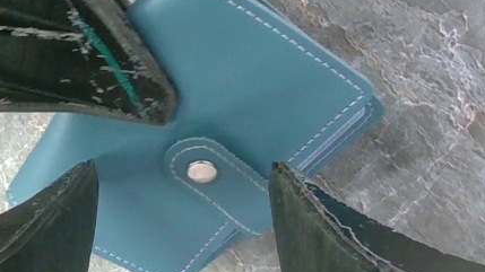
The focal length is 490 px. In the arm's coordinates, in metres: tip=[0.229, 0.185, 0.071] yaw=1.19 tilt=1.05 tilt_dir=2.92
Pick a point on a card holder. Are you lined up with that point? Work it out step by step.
Card holder: at (253, 93)
Spot straight below the gripper: (184, 171)
Gap right in the image: about 0.023 m
Gap up in the image: about 0.023 m
Image right, in the arm's axes = (cos(yaw), sin(yaw)) = (cos(1.19), sin(1.19)) = (0.372, 0.928)
Image up, in the arm's axes = (-sin(yaw), cos(yaw)) = (-0.928, 0.372)
Move = gap right * image right + gap up * image up = 0.023 * (0.372, 0.928) + 0.023 * (-0.928, 0.372) = (-0.013, 0.030) m
Target = tip + move = (0.229, 0.185) + (-0.013, 0.030) = (0.216, 0.215) m
Length of the move = sqrt((-0.013)^2 + 0.030^2) = 0.033 m
Lined up (within 0.02 m)? 0.033 >= 0.02, so no
